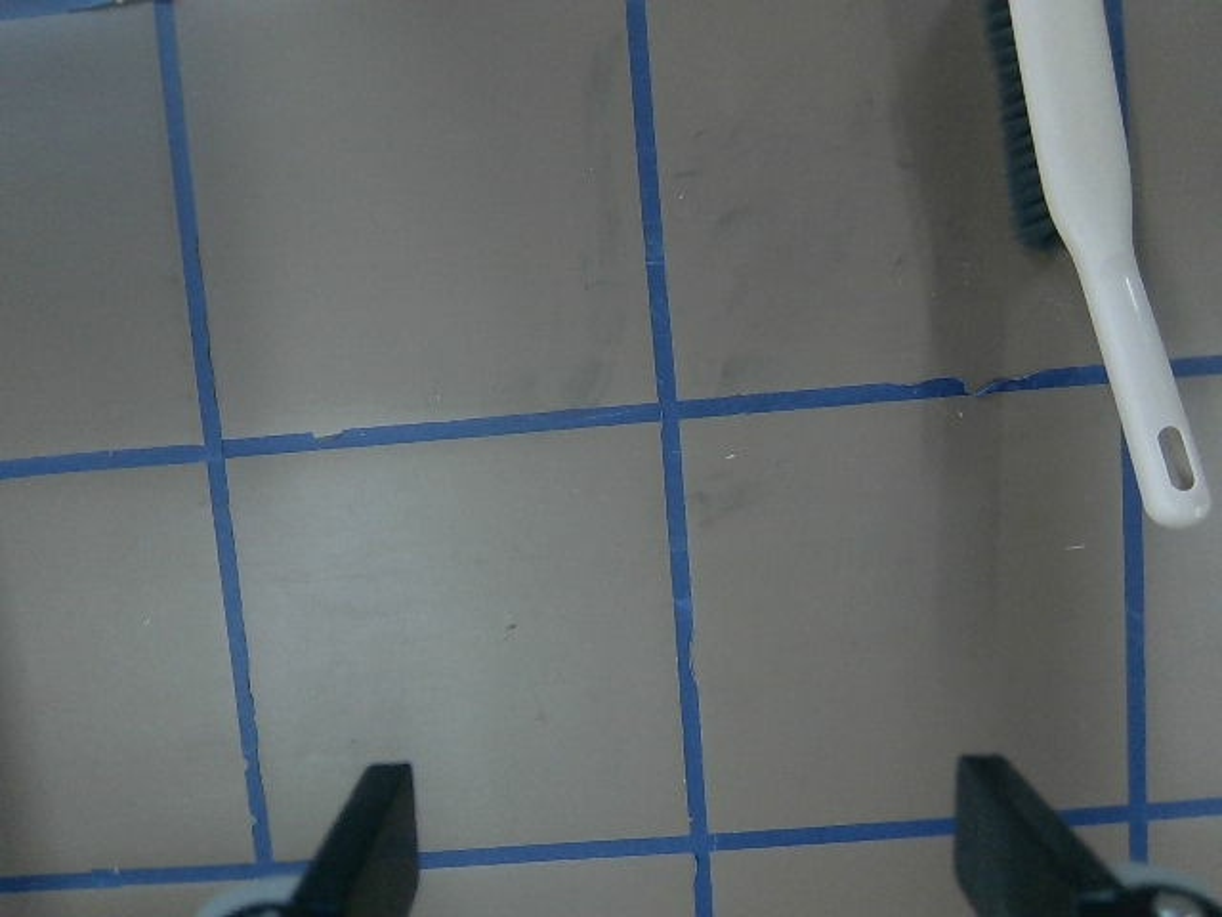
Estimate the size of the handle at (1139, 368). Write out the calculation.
Actual size: about 12.2 cm
Endpoints: (1108, 256), (1184, 526)
Size in the image = sqrt((1184 - 1108)^2 + (526 - 256)^2) = 280 px
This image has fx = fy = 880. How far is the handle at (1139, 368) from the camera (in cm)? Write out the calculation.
Distance from the camera = focal length * actual size / size in the image = 880 * 12.2 / 280 = 38.3 cm
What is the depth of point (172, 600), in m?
0.487
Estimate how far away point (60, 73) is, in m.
0.459
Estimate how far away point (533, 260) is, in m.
0.461
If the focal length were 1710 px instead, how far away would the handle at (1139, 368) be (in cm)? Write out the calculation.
Distance from the camera = focal length * actual size / size in the image = 1710 * 12.2 / 280 = 74.5 cm
